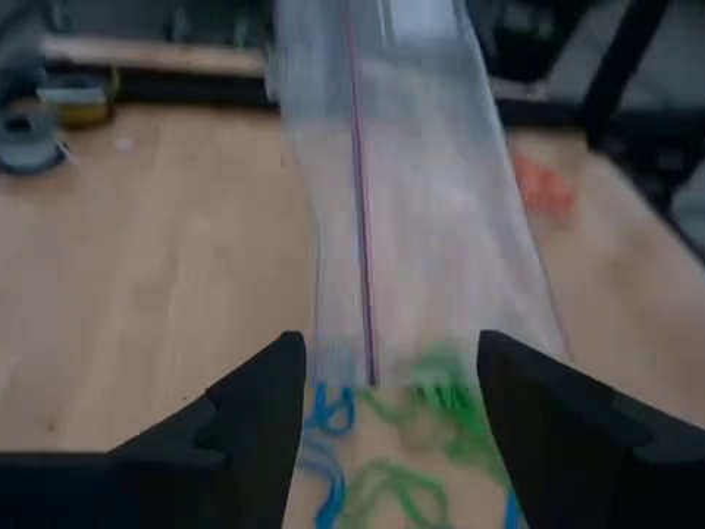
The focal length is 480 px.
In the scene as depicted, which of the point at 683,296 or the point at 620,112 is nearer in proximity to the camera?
the point at 683,296

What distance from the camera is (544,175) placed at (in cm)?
56.3

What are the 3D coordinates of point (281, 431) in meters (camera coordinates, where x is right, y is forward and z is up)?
(-0.012, 0.082, -0.029)

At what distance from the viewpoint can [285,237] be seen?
42.6 centimetres

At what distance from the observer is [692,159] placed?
0.711 meters

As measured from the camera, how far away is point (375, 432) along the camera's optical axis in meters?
0.302

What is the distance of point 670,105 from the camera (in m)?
0.734

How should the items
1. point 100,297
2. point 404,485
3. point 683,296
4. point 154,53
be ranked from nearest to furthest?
point 404,485, point 100,297, point 683,296, point 154,53

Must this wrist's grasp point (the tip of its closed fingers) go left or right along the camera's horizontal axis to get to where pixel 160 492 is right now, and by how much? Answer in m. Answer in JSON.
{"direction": "left", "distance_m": 0.027}

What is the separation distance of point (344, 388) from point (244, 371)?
24.7 centimetres

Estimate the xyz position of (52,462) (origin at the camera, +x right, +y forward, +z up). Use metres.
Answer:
(-0.022, 0.035, -0.015)

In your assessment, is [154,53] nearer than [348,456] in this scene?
No

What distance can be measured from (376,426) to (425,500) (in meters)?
0.052

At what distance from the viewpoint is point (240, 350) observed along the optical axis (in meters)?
0.334

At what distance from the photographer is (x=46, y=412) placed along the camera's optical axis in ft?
0.928

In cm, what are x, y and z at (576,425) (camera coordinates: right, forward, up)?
(3.2, 6.8, -2.3)

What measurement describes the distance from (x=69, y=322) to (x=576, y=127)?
0.654m

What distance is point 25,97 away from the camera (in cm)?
52.3

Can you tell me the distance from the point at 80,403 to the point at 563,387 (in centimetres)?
30.0

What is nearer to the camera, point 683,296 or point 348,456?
point 348,456

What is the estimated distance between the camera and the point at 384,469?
286mm

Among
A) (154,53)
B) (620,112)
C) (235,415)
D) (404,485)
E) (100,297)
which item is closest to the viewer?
(235,415)

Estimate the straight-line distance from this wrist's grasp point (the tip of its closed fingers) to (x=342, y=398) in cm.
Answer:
21.8

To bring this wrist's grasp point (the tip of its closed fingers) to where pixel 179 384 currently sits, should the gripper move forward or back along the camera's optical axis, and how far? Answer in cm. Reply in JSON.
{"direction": "forward", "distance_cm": 19.9}

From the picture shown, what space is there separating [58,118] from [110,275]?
242 millimetres

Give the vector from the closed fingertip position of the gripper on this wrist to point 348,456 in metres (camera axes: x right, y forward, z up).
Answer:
(-0.013, 0.179, -0.097)

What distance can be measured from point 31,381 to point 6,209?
18.8 cm
